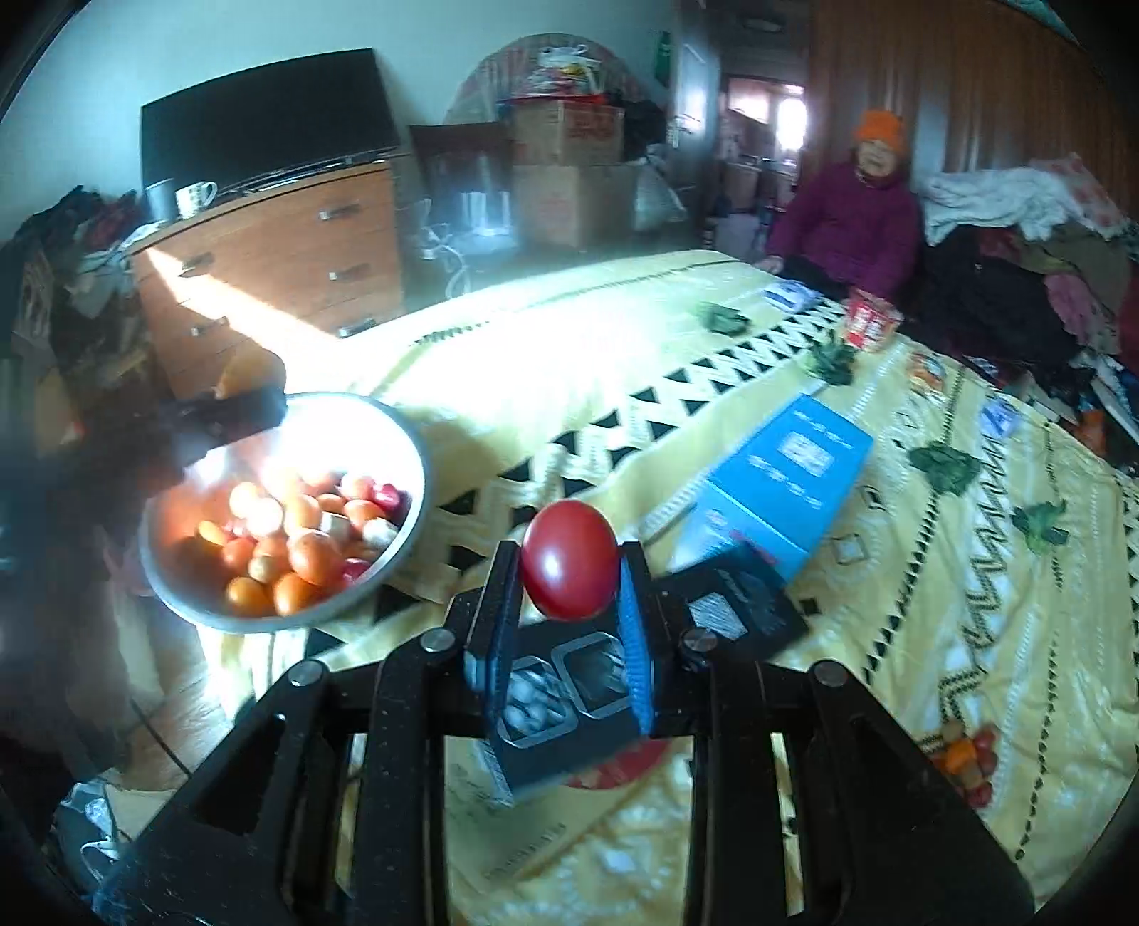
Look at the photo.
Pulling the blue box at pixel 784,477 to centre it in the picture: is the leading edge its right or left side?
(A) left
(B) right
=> A
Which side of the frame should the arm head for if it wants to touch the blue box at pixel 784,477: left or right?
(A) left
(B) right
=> B
